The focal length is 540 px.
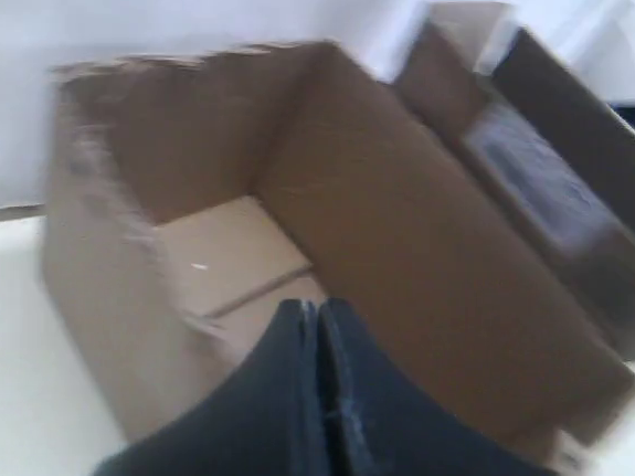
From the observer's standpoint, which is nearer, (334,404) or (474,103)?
(334,404)

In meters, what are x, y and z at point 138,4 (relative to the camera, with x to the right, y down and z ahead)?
(-0.120, -0.156, 0.363)

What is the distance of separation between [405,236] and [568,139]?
0.148 metres

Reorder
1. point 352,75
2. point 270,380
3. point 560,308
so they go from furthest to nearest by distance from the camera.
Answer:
point 352,75, point 560,308, point 270,380

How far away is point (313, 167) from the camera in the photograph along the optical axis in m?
0.469

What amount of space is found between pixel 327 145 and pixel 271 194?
0.336 ft

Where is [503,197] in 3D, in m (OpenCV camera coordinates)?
(0.120, -0.026, 0.350)

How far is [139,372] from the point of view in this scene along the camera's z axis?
32.0 cm

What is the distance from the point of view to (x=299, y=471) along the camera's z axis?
0.056 m

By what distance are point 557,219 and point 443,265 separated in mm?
90

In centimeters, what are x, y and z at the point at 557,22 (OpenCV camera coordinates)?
(29.3, -26.3, 66.0)

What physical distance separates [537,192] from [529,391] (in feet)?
0.430

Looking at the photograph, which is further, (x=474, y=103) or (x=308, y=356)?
(x=474, y=103)

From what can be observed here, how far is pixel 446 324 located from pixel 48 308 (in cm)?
31.0

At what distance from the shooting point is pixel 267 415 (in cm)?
7.1

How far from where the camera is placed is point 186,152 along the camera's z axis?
414 millimetres

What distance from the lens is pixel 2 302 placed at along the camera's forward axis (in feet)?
1.408

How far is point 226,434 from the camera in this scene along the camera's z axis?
0.065 m

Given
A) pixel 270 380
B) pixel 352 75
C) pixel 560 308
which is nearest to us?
pixel 270 380

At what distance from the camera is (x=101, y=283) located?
0.319m

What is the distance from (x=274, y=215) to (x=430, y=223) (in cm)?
18.9

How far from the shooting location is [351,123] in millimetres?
420

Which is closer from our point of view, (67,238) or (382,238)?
(67,238)
